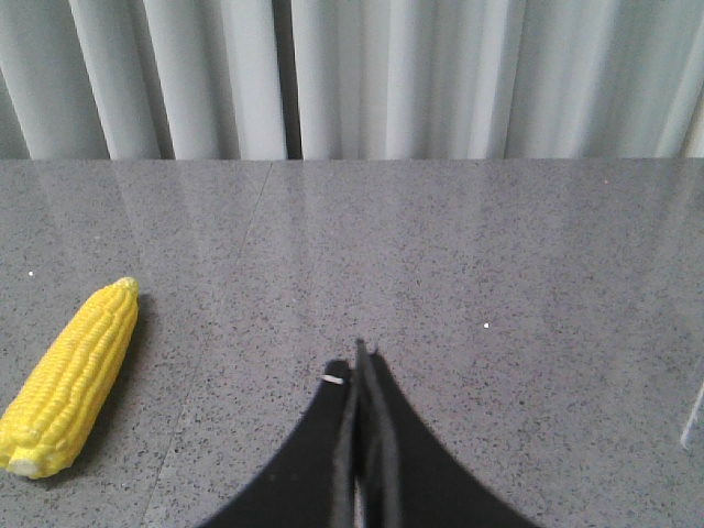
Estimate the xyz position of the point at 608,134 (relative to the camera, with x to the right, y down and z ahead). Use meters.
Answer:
(0.352, -0.157, 0.738)

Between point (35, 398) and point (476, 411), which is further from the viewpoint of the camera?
point (476, 411)

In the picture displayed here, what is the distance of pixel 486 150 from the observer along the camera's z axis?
721mm

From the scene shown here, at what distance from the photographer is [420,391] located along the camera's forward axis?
388mm

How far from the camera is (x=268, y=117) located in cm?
70.4

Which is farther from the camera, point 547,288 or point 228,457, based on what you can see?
point 547,288

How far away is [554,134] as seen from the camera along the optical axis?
2.379 ft

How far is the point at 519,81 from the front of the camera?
0.70m

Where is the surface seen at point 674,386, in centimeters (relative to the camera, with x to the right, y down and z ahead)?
(23.2, 9.6, 38.9)

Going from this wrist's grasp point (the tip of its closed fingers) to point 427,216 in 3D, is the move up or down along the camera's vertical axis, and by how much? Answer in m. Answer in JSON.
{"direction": "up", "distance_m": 0.071}

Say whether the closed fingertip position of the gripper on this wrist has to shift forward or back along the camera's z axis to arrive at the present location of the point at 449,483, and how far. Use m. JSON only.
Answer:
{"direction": "back", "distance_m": 0.047}

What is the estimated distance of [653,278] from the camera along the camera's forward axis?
1.625ft

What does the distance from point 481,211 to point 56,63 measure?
55.6 cm

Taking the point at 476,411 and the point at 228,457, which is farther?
the point at 476,411

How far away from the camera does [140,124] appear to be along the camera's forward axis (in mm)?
728

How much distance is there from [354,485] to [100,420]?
341 mm

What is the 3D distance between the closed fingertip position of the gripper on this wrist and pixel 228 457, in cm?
26.3

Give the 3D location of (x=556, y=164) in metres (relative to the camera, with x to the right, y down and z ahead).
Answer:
(0.268, -0.112, 0.702)

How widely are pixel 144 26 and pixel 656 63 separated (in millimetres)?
631

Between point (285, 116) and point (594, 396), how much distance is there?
0.50m

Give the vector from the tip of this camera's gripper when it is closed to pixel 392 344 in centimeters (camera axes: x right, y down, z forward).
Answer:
(3.2, 4.2, 31.2)

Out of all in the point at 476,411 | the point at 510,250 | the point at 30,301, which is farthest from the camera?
the point at 510,250

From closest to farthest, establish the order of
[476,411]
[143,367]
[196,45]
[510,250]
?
[476,411]
[143,367]
[510,250]
[196,45]

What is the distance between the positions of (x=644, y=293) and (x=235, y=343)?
1.157ft

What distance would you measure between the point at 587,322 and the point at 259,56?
475mm

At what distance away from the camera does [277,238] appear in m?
0.56

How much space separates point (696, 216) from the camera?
0.59 m
